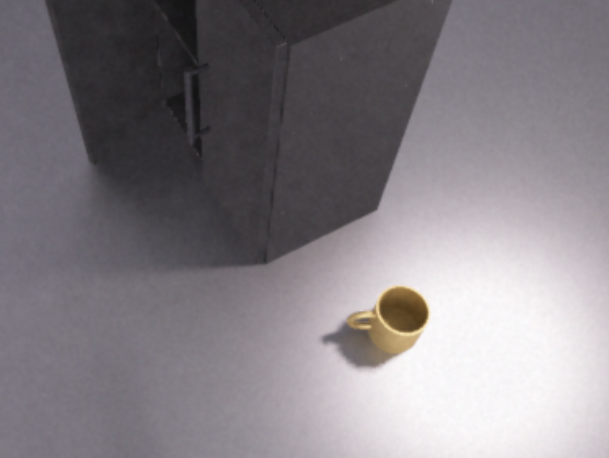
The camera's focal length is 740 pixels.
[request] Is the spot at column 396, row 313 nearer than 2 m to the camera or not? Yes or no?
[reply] yes
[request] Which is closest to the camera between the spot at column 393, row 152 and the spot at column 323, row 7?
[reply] spot at column 323, row 7
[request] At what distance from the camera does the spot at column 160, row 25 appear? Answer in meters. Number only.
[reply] 1.158
